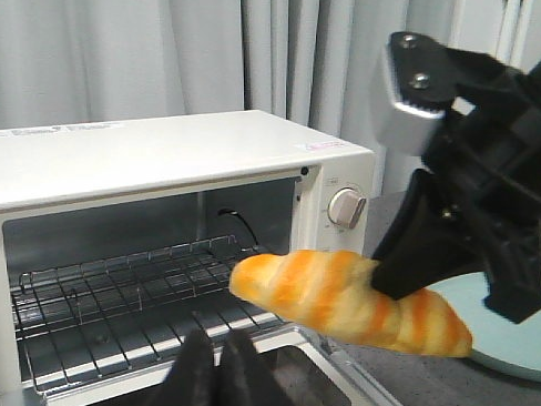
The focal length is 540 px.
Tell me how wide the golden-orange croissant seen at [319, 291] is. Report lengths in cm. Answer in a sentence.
The real width of the golden-orange croissant seen at [319, 291] is roughly 5.1 cm.
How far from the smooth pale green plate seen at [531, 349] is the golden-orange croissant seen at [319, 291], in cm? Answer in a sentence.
The smooth pale green plate seen at [531, 349] lies at a distance from the golden-orange croissant seen at [319, 291] of about 38.2 cm.
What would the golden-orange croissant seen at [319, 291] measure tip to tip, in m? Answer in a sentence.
The estimate for the length of the golden-orange croissant seen at [319, 291] is 0.140 m.
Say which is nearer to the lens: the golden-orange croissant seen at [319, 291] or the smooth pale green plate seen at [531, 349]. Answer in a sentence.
Of the golden-orange croissant seen at [319, 291] and the smooth pale green plate seen at [531, 349], the lower depth value goes to the golden-orange croissant.
